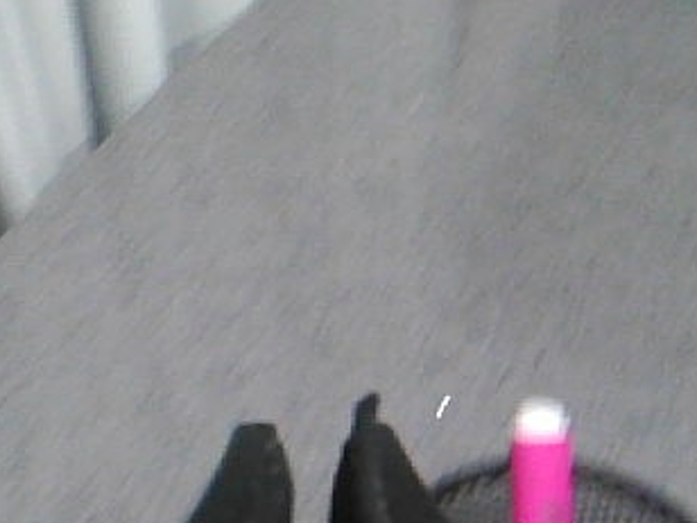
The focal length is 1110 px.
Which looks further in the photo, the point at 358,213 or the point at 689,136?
the point at 689,136

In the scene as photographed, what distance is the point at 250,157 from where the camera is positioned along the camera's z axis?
57.2 cm

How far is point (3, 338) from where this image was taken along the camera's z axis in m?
0.47

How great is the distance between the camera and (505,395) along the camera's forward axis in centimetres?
45.1

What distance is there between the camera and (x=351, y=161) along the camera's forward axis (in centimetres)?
56.9

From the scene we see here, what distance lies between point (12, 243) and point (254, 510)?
454 millimetres

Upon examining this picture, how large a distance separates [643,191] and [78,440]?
294 mm

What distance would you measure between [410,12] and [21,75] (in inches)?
10.22

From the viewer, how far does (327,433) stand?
437mm

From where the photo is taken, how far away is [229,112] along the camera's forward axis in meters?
0.60

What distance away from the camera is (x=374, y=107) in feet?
1.99

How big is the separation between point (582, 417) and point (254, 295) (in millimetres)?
150

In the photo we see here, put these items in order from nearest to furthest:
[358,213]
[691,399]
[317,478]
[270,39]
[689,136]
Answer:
[317,478], [691,399], [358,213], [689,136], [270,39]

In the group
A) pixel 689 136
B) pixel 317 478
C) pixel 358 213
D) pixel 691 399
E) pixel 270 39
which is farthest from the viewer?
pixel 270 39

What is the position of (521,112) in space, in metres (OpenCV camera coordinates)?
(0.094, -0.081, 0.602)

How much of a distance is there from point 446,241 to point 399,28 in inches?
7.90

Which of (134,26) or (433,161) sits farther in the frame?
(134,26)

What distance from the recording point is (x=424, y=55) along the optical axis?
0.65m

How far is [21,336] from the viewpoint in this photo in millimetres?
475

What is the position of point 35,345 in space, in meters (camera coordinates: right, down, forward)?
(-0.132, 0.035, 0.472)

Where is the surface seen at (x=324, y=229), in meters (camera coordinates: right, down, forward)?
(-0.011, -0.015, 0.528)

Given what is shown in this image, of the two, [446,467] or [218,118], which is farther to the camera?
[218,118]
